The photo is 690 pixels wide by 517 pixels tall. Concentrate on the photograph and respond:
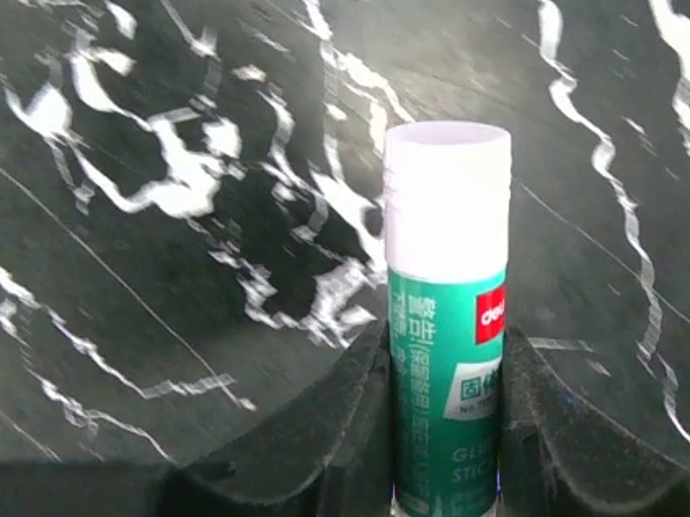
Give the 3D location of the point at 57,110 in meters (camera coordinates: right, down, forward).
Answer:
(-0.057, -0.030, 0.152)

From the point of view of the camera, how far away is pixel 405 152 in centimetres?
10.4

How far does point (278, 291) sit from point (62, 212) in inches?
1.98

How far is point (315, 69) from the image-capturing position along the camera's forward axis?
161 millimetres

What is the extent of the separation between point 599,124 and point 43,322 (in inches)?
5.69

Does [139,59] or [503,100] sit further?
[503,100]

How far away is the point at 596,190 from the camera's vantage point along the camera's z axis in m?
0.19

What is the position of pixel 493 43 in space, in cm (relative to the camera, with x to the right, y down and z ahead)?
(3.6, -5.2, 16.7)

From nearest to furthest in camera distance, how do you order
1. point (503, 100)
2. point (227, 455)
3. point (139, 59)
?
point (227, 455)
point (139, 59)
point (503, 100)

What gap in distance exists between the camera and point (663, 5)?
17.4 centimetres

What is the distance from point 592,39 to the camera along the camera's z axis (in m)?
0.17

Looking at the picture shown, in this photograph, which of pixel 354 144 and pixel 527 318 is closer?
pixel 354 144

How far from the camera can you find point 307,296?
0.596ft

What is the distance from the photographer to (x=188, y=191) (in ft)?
0.54

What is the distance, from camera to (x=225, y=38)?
0.15 meters

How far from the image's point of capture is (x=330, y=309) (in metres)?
0.18

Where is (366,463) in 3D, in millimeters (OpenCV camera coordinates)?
(3, 27, 95)

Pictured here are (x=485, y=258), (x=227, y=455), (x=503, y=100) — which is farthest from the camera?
(x=503, y=100)

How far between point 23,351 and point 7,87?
0.06 m

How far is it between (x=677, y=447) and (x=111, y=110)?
8.43 inches

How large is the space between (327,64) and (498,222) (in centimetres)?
7.1

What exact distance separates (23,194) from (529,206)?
120 mm

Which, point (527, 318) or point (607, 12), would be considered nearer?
point (607, 12)
